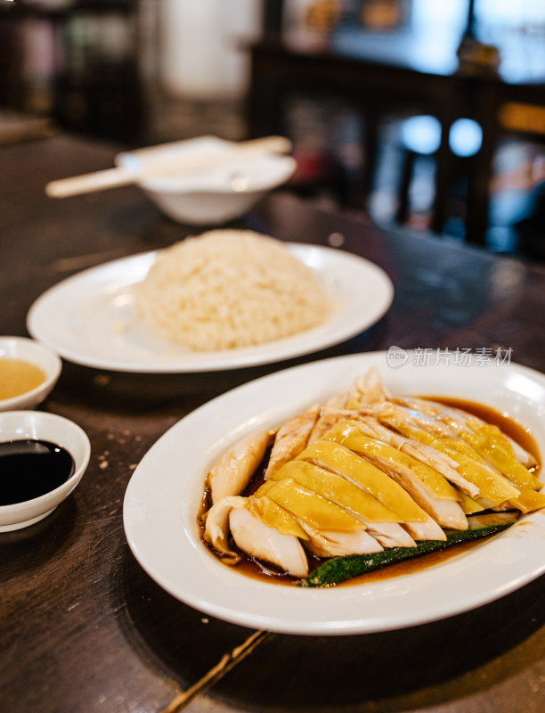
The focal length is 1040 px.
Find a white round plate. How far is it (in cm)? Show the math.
Pixel: (134, 348)
Edge pixels: (29, 329), (390, 302)
Apparent size = √((390 - 29)² + (329 - 302)²) = 362 px
Physical size ≈ 23.5 cm
Depth = focal length × physical size / apparent size = 1040 × 23.5 / 362 = 67.5 cm
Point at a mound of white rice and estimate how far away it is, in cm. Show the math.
Pixel: (229, 292)
Edge pixels: (134, 292), (325, 292)
Apparent size = 325 - 134 = 191 px
Physical size ≈ 12.1 cm
Depth = focal length × physical size / apparent size = 1040 × 12.1 / 191 = 65.9 cm
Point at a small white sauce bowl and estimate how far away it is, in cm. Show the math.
Pixel: (212, 183)
Edge pixels: (142, 188), (292, 174)
Apparent size = √((292 - 142)² + (188 - 174)²) = 151 px
Physical size ≈ 12.2 cm
Depth = focal length × physical size / apparent size = 1040 × 12.2 / 151 = 84.0 cm
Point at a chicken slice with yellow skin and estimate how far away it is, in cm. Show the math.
Pixel: (410, 449)
Edge pixels: (340, 410), (479, 492)
Apparent size = √((479 - 340)² + (492 - 410)²) = 161 px
Physical size ≈ 7.8 cm
Depth = focal length × physical size / apparent size = 1040 × 7.8 / 161 = 50.4 cm
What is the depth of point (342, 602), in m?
0.450
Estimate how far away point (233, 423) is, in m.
0.551
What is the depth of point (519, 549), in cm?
46.7
